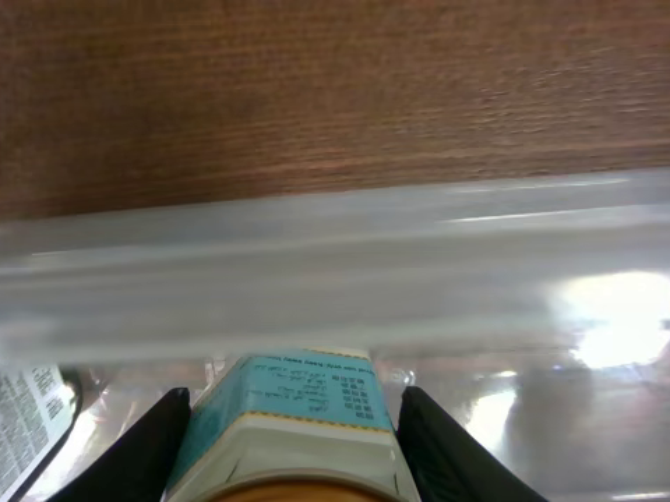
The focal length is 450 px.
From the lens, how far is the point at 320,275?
136mm

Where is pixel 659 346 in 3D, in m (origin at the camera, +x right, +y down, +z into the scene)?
(0.103, 0.031, 0.151)

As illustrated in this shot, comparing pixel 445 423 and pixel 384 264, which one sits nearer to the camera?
pixel 445 423

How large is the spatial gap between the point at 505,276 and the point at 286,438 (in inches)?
3.75

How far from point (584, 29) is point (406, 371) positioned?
10.9 centimetres

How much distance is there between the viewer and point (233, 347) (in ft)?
0.457

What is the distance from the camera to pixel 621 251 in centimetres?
14.1

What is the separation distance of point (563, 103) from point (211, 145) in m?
0.098

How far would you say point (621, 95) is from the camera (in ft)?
0.428

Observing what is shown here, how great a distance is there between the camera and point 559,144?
0.435 ft

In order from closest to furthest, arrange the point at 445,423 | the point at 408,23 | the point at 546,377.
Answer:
the point at 445,423 < the point at 408,23 < the point at 546,377

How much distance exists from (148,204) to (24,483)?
0.253 feet

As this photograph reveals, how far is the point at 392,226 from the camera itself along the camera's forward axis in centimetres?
13.4

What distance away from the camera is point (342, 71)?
0.123m

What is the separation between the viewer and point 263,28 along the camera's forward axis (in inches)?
4.66

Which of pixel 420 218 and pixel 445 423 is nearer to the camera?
pixel 445 423

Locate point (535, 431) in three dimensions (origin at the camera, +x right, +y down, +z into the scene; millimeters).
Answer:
(67, 61, 156)

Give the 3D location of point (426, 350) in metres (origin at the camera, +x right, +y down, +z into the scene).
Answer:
(0.029, 0.031, 0.145)

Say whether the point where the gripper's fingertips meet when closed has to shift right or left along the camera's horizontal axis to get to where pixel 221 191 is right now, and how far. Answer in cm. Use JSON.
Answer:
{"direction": "left", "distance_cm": 2.5}

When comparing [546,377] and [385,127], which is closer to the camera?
[385,127]

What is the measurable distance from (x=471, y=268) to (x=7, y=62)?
0.467 ft

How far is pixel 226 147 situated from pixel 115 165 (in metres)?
0.032

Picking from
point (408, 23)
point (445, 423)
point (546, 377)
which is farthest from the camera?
point (546, 377)

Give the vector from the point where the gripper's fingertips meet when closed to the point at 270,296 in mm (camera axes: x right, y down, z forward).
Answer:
(-12, -20, 41)

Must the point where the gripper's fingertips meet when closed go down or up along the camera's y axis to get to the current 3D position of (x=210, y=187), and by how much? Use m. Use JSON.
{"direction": "up", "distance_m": 0.052}

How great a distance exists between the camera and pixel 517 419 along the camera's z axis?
0.507 ft

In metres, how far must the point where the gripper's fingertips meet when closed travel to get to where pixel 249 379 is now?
0.021
